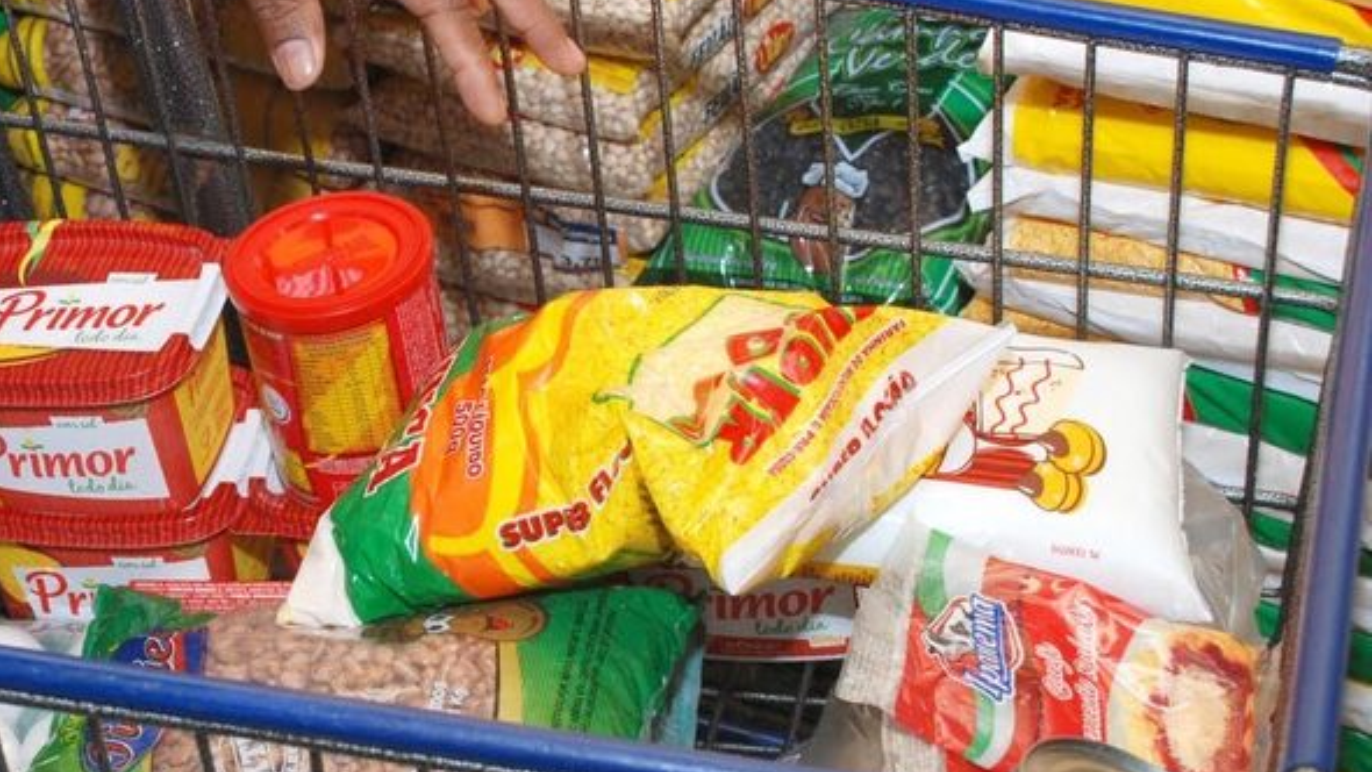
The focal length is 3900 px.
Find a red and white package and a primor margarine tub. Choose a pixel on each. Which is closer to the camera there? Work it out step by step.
Red and white package: at (1047, 673), depth ≈ 122.5 cm
Primor margarine tub: at (75, 363), depth ≈ 135.6 cm
Depths: 122.5 < 135.6
Closer to the camera: red and white package
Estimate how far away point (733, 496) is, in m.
1.24
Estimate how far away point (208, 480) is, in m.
1.40
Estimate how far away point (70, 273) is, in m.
1.41
